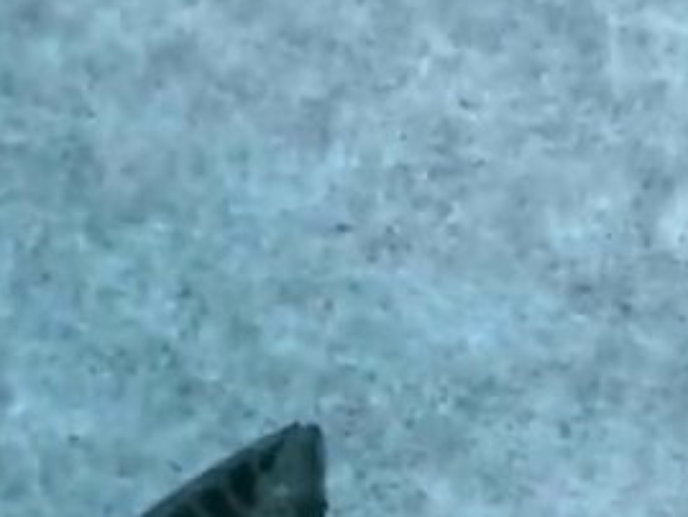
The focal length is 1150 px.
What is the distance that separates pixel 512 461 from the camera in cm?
12.8

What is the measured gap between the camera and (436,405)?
12.9 cm

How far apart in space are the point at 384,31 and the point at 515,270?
31mm

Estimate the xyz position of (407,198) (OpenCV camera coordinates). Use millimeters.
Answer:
(7, -7, 130)

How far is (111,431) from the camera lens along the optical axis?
0.421 feet

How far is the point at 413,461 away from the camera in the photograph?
0.128 m

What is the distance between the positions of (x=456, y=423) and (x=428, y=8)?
0.047 metres

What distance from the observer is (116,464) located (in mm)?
128

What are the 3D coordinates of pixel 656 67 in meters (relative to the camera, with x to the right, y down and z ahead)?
(0.036, -0.022, 0.131)

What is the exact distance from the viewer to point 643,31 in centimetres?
13.1

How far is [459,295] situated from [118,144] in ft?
0.136

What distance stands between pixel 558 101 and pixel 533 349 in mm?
28

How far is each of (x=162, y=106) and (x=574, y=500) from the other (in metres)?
0.064

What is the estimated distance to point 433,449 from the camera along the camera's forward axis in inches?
5.06

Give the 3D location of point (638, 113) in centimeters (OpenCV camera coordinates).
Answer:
(3.4, -1.7, 13.0)

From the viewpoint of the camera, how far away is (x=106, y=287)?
12.9 centimetres

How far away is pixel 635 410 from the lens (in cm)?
12.9
